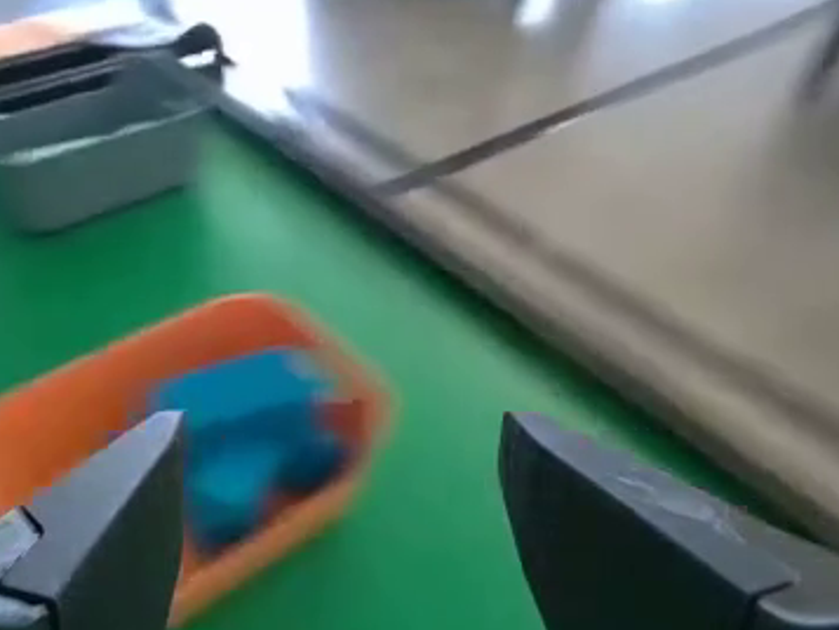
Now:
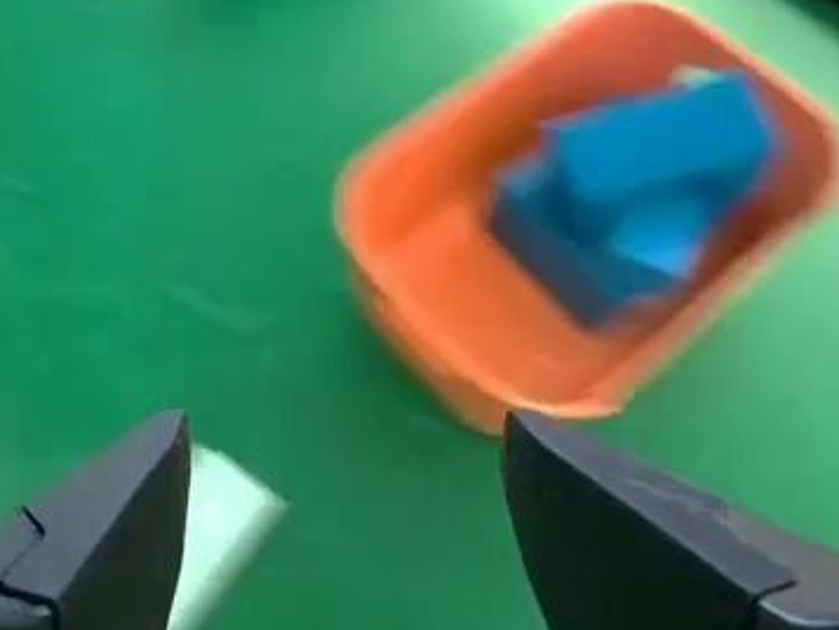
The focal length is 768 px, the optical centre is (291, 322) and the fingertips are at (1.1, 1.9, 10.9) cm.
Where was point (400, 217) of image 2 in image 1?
[19, 467]
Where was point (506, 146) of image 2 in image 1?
[119, 406]
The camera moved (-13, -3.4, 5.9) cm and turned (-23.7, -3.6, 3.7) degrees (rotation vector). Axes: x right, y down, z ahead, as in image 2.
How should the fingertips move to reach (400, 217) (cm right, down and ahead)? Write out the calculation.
Same point in image 1: (19, 467)
Lens distortion: small
Without the rotation = (19, 467) rotated by (23.7, 3.6, -3.7) degrees = (71, 161)
Shift in x = 71 − 400 = -329 px
Pixels from centre = 71 − 291 = -220 px
Depth = (focal length × move right − pixels from centre × move ahead) ÷ shift = (768 × (-13) − (-220) × 5.9) ÷ (-329) = (-9984 − (-1298)) ÷ (-329) = -8686 ÷ (-329) = 26.4 cm
Right of the camera = (x − centre x) × depth ÷ focal length = (400 − 291) × 26.4 ÷ 768 = 3.7 cm
Down from the camera = (y − centre y) × depth ÷ focal length = (217 − 322) × 26.4 ÷ 768 = -3.6 cm
From the fingertips = (right, down, depth) − fingertips = (3.7, -3.6, 26.4) − (1.1, 1.9, 10.9) = (2.6, -5.5, 15.5) cm
Would closing now pinch that exact spot? no
